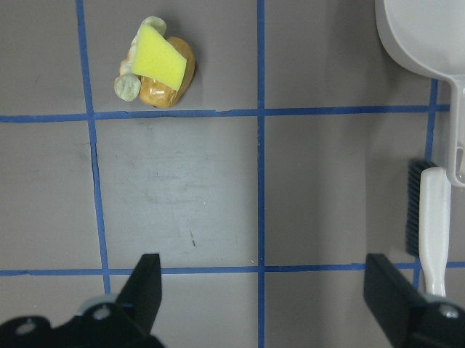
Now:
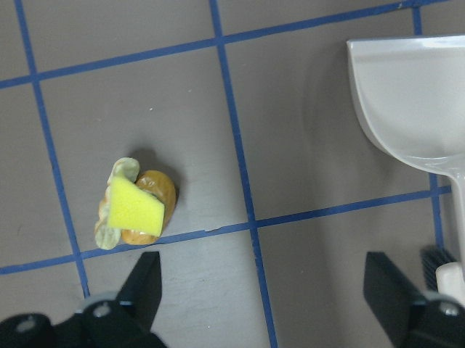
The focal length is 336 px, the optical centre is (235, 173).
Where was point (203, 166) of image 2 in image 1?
[223, 47]
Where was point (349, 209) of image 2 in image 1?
[353, 112]
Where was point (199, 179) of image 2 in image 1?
[218, 59]
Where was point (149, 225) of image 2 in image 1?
[170, 76]
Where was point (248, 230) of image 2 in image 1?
[255, 117]
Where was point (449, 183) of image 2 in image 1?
[447, 103]
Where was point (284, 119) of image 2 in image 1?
[308, 13]
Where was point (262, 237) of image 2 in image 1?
[268, 126]
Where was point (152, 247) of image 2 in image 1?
[164, 119]
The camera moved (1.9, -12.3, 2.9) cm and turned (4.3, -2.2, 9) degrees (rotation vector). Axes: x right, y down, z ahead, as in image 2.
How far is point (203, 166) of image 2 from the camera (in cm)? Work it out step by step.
Same point in image 1: (223, 47)
Lens distortion: small
Corrected for the turn = (223, 47) rotated by (-4.3, 2.2, -9) degrees = (219, 77)
Parallax in y = 77 - 166 = -89 px
Pixels from centre = 77 - 173 = -96 px
Depth = (focal length * move down - pixels from centre * move ahead) / parallax = (336 * (-12.3) - (-96) * 2.9) / (-89) = (-4132.8 - (-278.4)) / (-89) = -3854.4 / (-89) = 43.3 cm
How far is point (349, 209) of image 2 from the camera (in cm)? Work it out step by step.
Same point in image 1: (353, 112)
Lens distortion: small
Corrected for the turn = (353, 112) rotated by (-4.3, 2.2, -9) degrees = (357, 118)
Parallax in y = 118 - 209 = -91 px
Pixels from centre = 118 - 173 = -55 px
Depth = (focal length * move down - pixels from centre * move ahead) / parallax = (336 * (-12.3) - (-55) * 2.9) / (-91) = (-4132.8 - (-159.5)) / (-91) = -3973.3 / (-91) = 43.7 cm
